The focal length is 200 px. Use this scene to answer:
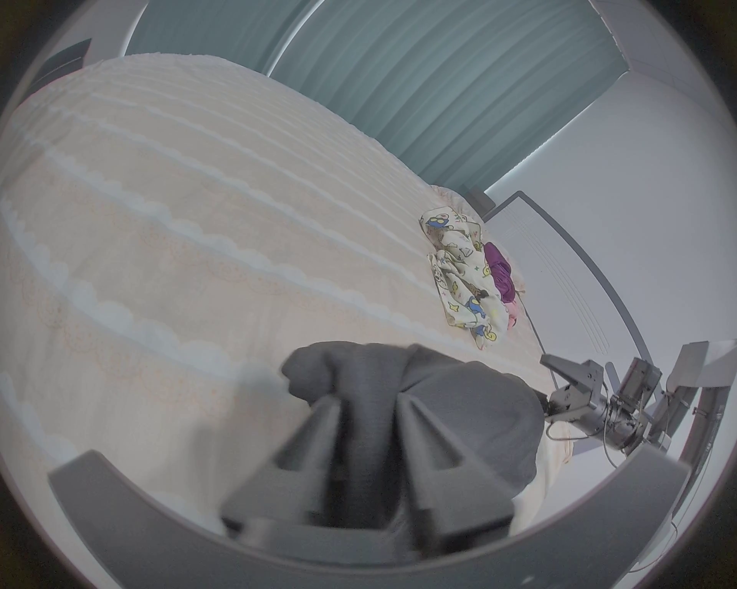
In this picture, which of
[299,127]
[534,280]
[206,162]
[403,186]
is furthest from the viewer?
[534,280]

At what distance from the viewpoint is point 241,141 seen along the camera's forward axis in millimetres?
189

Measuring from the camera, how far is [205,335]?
86mm

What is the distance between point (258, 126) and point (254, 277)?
0.302m

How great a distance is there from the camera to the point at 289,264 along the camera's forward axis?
14.6cm

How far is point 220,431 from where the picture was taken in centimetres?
6.7

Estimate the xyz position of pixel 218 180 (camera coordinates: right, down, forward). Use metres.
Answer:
(-0.135, -0.104, 0.138)

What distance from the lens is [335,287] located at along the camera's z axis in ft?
0.539

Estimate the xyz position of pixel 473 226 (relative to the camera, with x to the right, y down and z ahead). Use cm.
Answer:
(21.4, -13.9, 36.0)

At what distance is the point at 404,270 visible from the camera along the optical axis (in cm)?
25.7

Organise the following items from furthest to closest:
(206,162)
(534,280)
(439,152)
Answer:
(439,152) → (534,280) → (206,162)

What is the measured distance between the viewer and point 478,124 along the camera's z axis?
99.4 centimetres

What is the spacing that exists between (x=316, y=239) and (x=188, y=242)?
0.109 metres

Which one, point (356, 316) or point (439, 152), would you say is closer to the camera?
point (356, 316)

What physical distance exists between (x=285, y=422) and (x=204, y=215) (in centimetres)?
15.1

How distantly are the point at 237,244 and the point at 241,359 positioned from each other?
0.082 meters

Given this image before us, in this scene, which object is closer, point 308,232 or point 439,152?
point 308,232

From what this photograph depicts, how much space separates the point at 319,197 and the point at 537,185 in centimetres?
155.6

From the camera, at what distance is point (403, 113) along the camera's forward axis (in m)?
0.987

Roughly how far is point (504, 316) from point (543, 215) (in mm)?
1125

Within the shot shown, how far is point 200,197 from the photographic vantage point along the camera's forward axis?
0.119 m

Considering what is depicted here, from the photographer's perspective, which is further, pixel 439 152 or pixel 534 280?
pixel 439 152

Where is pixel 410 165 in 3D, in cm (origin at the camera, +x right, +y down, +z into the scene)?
(31.2, -94.8, 128.4)
